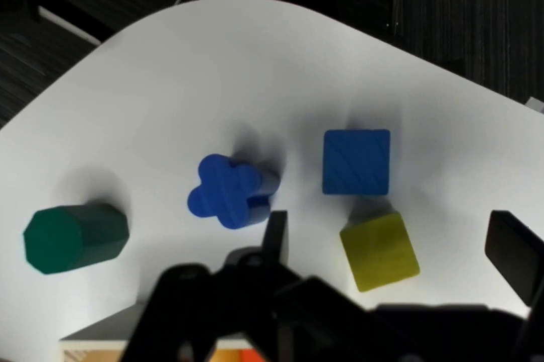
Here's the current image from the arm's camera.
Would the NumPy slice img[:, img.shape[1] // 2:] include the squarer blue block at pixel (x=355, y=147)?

Yes

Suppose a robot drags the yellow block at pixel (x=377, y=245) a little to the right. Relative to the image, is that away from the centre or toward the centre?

Away from the centre

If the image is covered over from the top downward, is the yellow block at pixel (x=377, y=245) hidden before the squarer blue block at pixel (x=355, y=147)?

No

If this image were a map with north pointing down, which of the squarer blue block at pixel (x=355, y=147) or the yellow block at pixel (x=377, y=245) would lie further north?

The yellow block

